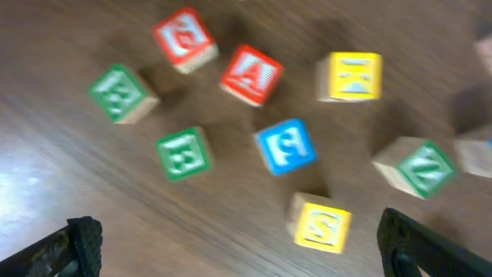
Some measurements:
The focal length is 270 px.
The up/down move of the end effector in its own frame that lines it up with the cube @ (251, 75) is 0.03 m up.
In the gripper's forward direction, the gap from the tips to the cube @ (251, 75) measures 0.11 m.
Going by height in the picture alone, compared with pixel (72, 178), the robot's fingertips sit lower.
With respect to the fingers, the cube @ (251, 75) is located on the right.
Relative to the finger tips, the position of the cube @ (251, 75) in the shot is higher.
